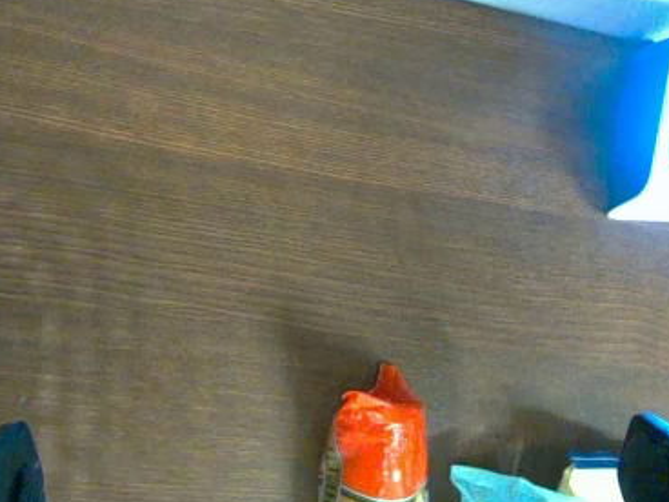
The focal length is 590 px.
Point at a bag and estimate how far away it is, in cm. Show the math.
Location: (375, 466)
Endpoints: (322, 466), (426, 466)
Size in the image = 426 - 322 = 104 px
Actual size ≈ 6.1 cm
Distance from the camera = focal length · actual size / size in the image = 590 · 6.1 / 104 = 34.6 cm
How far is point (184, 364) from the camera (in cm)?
37.2
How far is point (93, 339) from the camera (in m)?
0.36
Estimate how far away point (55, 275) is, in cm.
36.1
